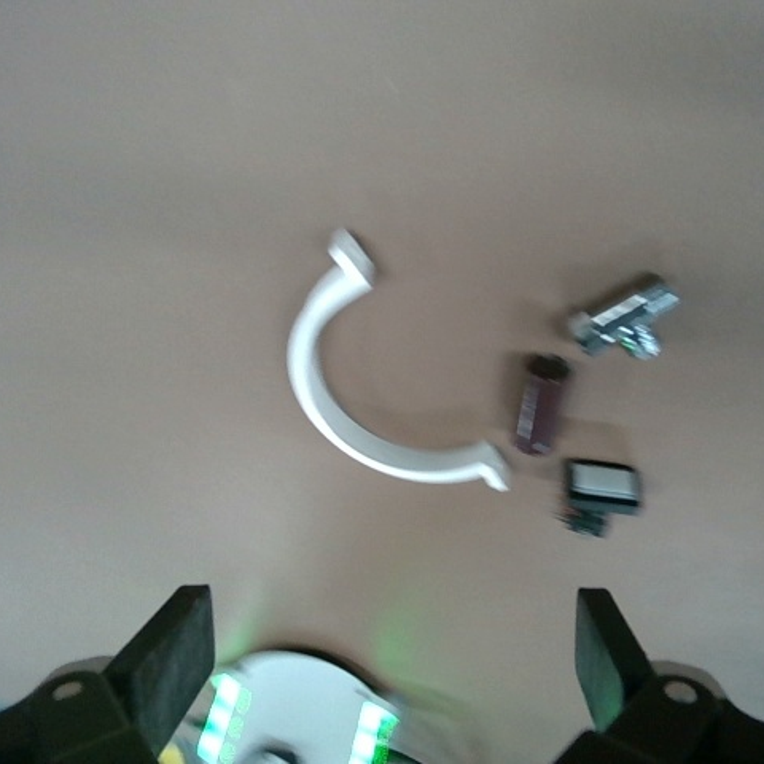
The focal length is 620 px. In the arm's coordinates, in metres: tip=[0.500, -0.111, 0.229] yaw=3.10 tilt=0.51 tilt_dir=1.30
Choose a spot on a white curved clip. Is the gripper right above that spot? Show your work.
White curved clip: at (457, 465)
Going straight down, the gripper lands at: (463, 271)
Offset right in the picture ≈ -0.002 m
Offset up in the picture ≈ -0.138 m
Picture right, in the arm's axes = (cos(yaw), sin(yaw)) = (cos(3.10), sin(3.10)) = (-0.999, 0.042)
Picture up, in the arm's axes = (-sin(yaw), cos(yaw)) = (-0.042, -0.999)
Move = offset right × picture right + offset up × picture up = -0.002 × (-0.999, 0.042) + (-0.138) × (-0.042, -0.999) = (0.008, 0.138) m
Target = tip + move = (0.500, -0.111) + (0.008, 0.138) = (0.508, 0.027) m
Length of the move = √(0.008² + 0.138²) = 0.138 m
Lined up (within 0.02 m)? 0.138 ≥ 0.02, so no
